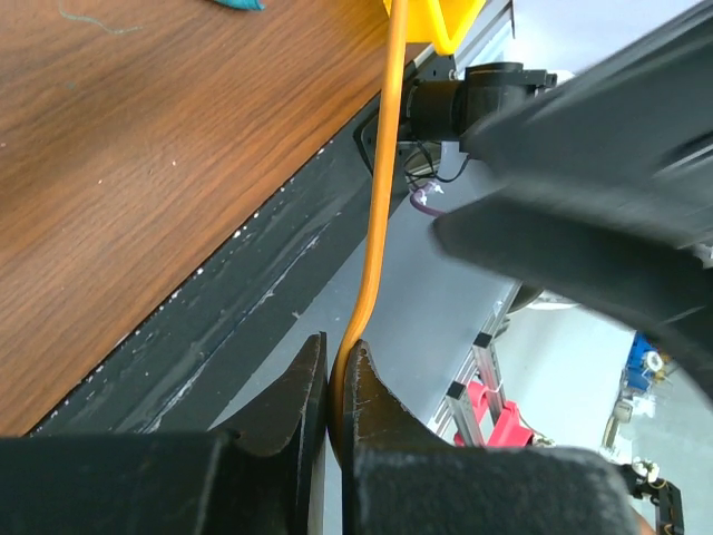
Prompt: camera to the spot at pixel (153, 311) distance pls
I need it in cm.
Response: about 30.5cm

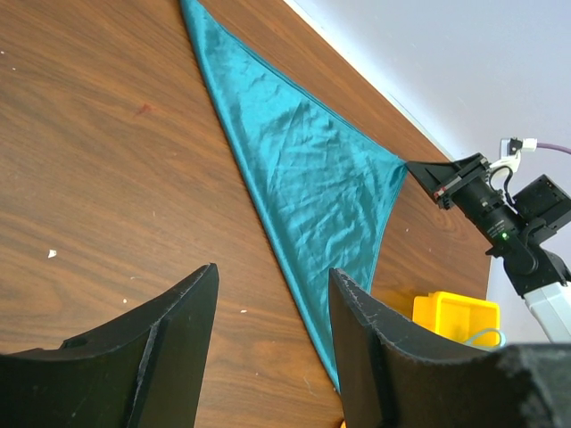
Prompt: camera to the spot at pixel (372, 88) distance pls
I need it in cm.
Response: about 66.9cm

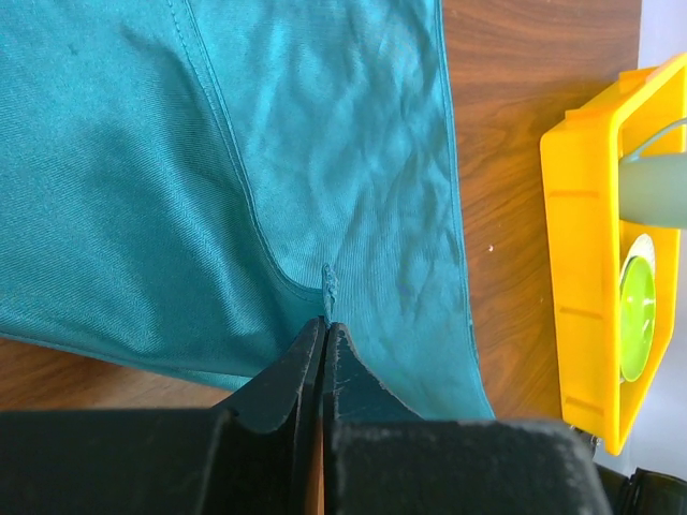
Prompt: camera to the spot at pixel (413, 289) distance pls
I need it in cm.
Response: about 26.6cm

